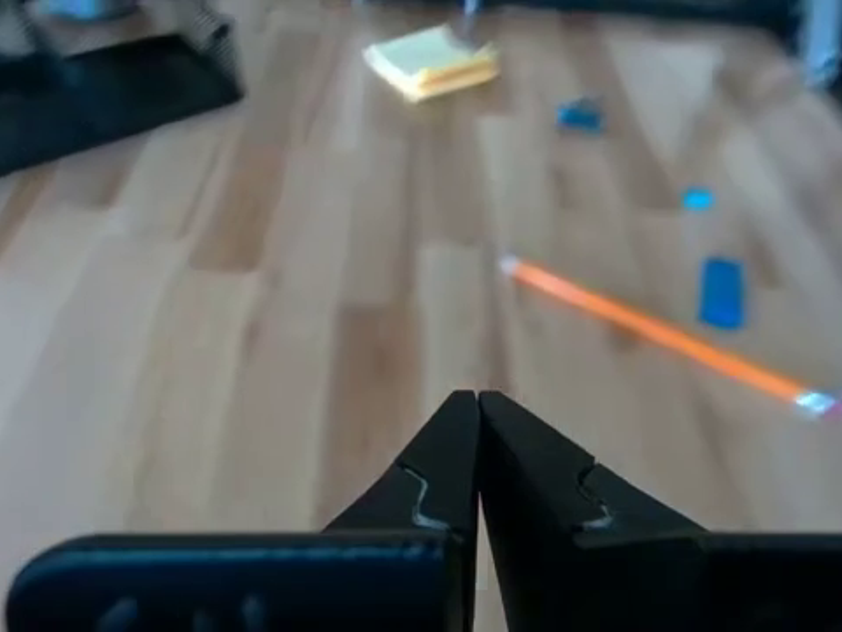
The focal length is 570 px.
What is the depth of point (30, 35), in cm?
35.4
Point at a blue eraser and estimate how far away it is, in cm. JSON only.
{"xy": [721, 274], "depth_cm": 33.6}
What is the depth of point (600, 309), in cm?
31.5
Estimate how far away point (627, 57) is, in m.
0.52
